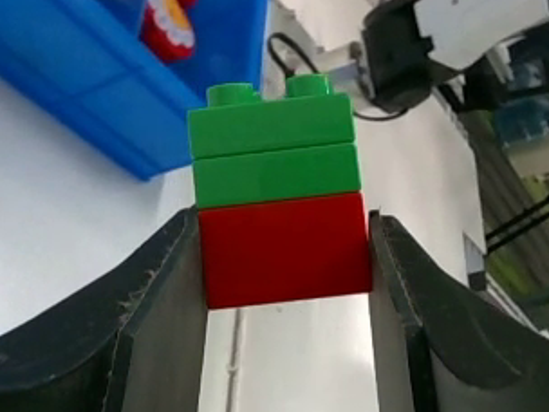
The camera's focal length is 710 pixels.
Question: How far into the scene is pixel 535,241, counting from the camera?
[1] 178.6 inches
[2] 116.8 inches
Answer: 1

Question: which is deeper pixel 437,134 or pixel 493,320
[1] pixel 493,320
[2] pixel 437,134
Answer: 2

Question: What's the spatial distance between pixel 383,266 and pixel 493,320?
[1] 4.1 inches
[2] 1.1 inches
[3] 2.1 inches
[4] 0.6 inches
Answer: 2

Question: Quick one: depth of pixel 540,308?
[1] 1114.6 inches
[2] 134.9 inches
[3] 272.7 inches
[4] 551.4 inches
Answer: 2

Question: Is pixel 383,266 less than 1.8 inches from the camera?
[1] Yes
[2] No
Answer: 2

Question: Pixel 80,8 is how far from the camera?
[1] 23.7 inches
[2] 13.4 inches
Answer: 2

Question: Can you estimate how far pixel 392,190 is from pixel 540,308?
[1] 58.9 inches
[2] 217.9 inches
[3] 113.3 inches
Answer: 3

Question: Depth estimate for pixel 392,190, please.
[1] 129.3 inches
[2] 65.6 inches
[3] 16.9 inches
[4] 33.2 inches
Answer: 4

